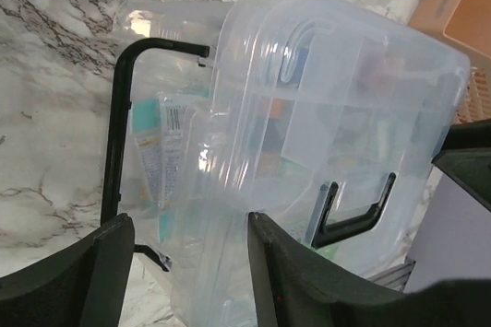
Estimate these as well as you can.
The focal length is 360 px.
What is the distance that the fingertips are from the black handle at [328, 234]? A rough figure will do. Spell it out. Ninety-two millimetres.
